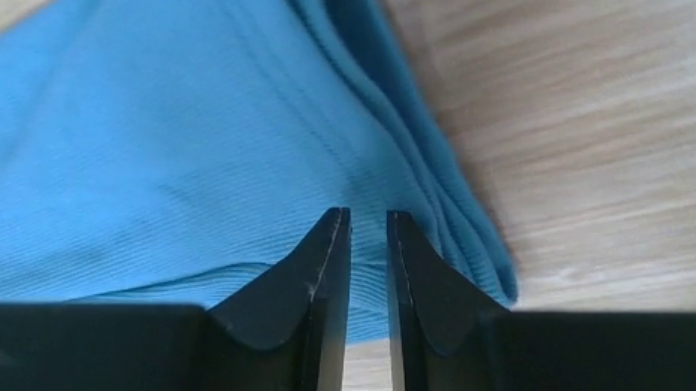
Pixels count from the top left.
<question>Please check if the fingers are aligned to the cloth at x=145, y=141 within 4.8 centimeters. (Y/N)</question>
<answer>N</answer>
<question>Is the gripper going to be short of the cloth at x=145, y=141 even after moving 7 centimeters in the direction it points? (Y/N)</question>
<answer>N</answer>
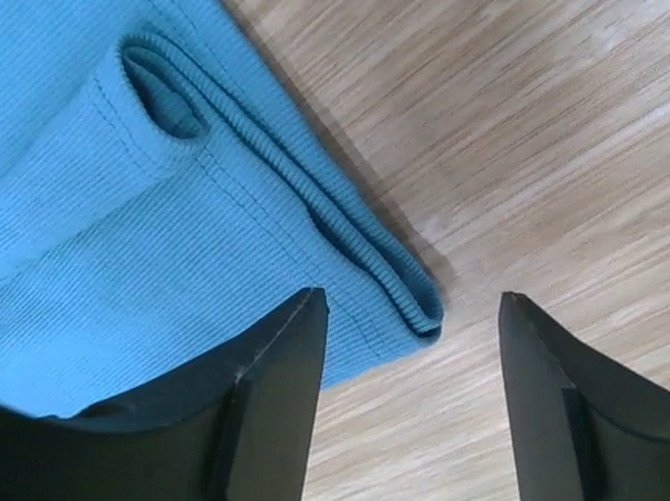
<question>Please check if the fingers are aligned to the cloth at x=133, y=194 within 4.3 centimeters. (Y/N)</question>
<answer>N</answer>
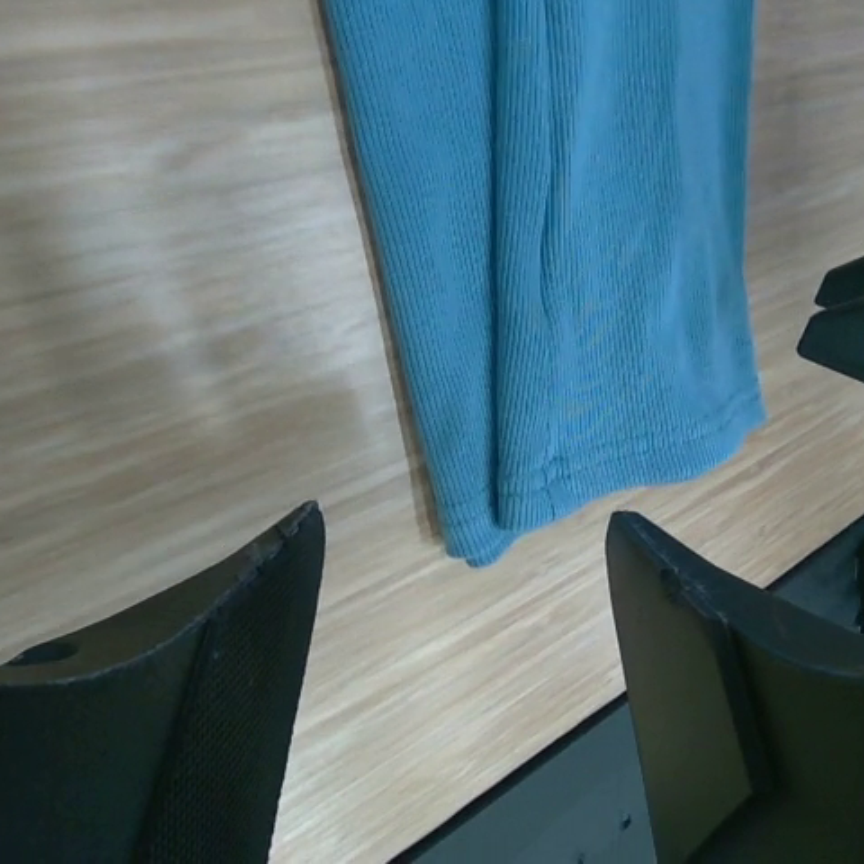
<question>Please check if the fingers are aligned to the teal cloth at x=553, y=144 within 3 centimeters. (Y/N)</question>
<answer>N</answer>
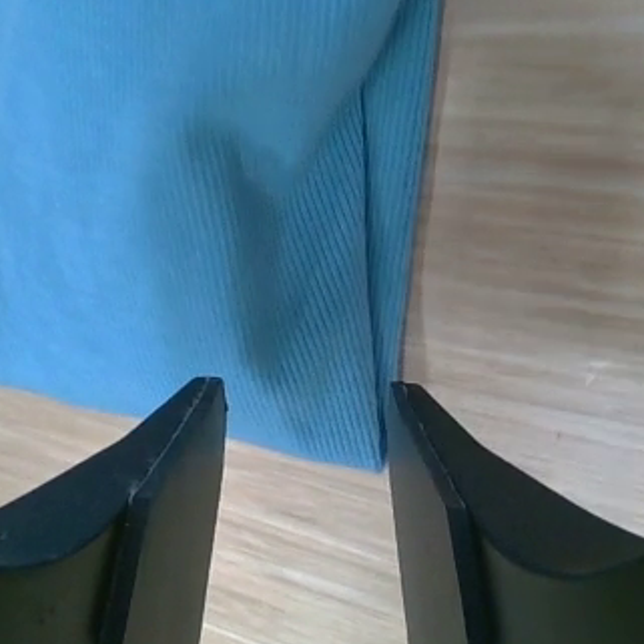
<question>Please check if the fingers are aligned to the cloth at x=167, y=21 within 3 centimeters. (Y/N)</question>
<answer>N</answer>
